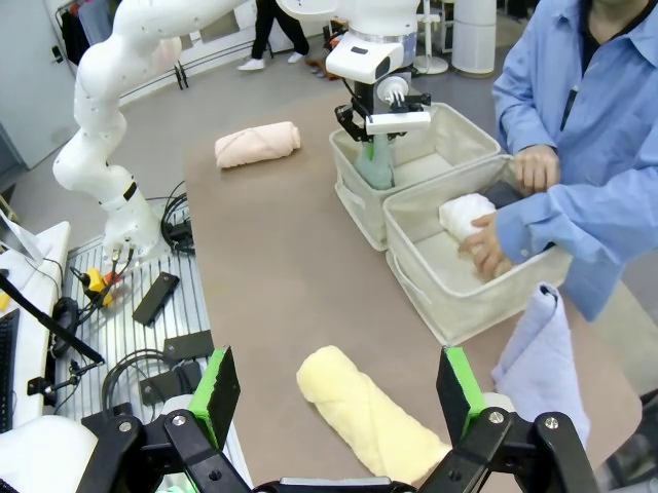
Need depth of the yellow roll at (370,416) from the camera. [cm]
43.1 centimetres
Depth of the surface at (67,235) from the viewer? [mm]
1026 millimetres
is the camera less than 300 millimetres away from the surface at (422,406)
No
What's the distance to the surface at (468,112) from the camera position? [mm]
2547 millimetres
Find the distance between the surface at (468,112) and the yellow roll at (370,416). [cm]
266.1 centimetres
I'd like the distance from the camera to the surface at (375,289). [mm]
643 millimetres
